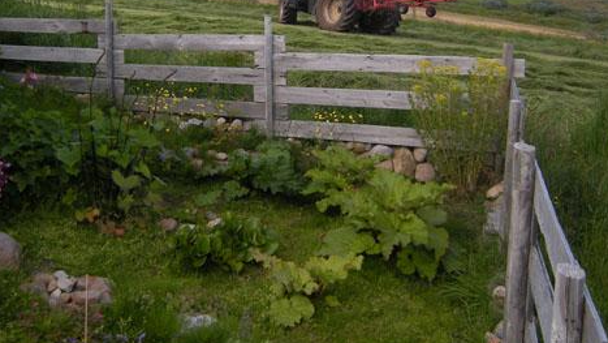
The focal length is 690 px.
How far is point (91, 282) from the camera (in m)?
4.441
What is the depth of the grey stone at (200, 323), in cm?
405.9
